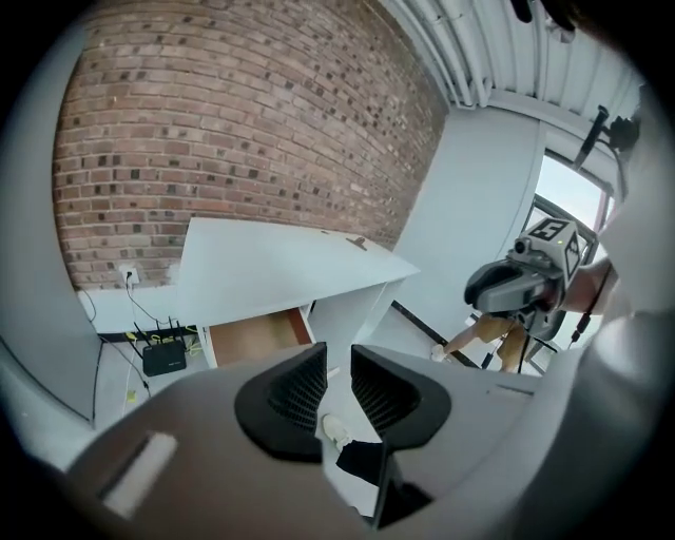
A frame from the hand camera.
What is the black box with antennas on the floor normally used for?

It looks like a router, which is normally used to provide a wireless internet connection.

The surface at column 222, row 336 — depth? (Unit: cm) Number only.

40.7

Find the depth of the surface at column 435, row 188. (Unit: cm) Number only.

152.6

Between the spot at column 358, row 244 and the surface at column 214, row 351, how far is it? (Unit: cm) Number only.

89.5

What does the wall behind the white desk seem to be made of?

Reddish-brown bricks.

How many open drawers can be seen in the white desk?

There is one open drawer.

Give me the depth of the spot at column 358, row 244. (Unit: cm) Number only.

100.0

